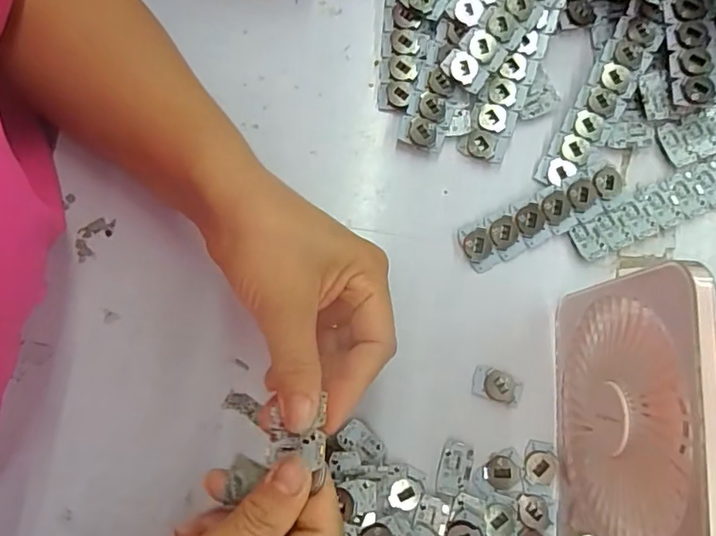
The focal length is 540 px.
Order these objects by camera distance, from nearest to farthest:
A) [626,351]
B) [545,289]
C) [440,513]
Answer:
1. [626,351]
2. [440,513]
3. [545,289]

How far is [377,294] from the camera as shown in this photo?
25.3 cm

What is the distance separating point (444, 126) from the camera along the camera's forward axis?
0.351 meters

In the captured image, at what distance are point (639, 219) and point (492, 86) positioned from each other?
0.415 ft

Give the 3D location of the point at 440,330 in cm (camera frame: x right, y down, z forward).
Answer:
(5.2, 4.0, 33.9)

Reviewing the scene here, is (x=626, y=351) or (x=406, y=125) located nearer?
(x=626, y=351)

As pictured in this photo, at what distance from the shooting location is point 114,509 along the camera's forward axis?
308mm

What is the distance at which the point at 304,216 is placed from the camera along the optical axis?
0.257 metres

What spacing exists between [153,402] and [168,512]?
6.2cm

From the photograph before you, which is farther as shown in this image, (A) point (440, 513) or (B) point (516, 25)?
(B) point (516, 25)

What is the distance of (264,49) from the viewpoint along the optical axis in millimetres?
368

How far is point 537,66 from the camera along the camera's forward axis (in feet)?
1.155

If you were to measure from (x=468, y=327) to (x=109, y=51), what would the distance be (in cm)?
25.9

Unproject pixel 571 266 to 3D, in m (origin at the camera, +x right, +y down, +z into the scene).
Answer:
(0.135, -0.001, 0.343)

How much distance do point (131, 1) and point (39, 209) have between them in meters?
0.137

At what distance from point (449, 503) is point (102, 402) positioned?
0.212 metres

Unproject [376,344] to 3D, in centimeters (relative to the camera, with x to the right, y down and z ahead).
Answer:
(0.8, 3.6, 25.0)

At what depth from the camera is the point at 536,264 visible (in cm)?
34.3

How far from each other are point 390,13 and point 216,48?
0.121m

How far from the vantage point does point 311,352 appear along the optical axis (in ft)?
0.801

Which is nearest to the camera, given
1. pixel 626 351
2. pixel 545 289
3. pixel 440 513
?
pixel 626 351

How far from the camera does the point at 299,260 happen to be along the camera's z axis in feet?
0.811
